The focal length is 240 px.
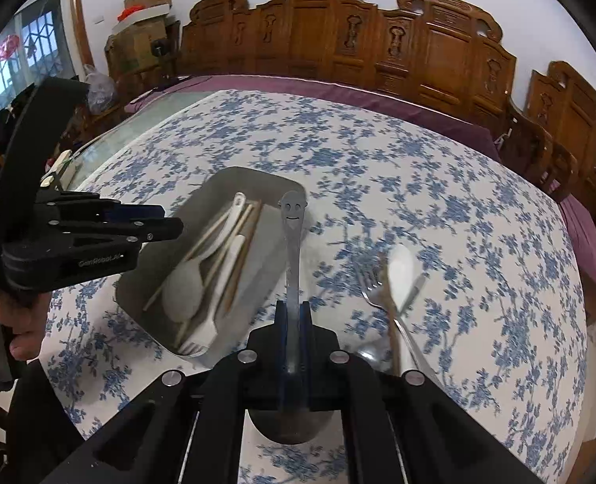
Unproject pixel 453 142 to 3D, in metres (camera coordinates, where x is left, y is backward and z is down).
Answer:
(-0.369, -0.455, -0.239)

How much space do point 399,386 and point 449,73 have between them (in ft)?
4.125

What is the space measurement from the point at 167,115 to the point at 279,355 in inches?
29.21

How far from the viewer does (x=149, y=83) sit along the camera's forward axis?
3.955 ft

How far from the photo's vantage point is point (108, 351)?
0.188 m

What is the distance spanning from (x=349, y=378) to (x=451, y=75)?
4.141 feet

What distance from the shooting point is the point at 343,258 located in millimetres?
265

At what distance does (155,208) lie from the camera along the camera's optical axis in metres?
0.191

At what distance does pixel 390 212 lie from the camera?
0.308 metres

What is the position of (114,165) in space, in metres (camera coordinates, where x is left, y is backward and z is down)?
(0.422, -0.421, -0.183)

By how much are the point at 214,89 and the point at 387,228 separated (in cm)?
121.8

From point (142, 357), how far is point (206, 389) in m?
0.201

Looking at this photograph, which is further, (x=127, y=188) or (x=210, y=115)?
(x=210, y=115)

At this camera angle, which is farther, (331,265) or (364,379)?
(331,265)

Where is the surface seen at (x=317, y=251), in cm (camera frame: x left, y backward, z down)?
(-2.2, -27.0, 1.1)

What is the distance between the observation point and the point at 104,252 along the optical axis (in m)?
0.094

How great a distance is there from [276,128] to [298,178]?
180 mm

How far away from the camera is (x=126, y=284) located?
194mm

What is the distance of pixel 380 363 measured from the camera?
0.632 ft

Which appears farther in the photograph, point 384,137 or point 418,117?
point 418,117

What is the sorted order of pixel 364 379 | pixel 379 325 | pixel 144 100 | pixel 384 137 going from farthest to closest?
pixel 144 100
pixel 384 137
pixel 379 325
pixel 364 379

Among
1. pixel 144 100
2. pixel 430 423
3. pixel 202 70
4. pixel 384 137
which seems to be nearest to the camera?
pixel 430 423

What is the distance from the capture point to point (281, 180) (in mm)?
269
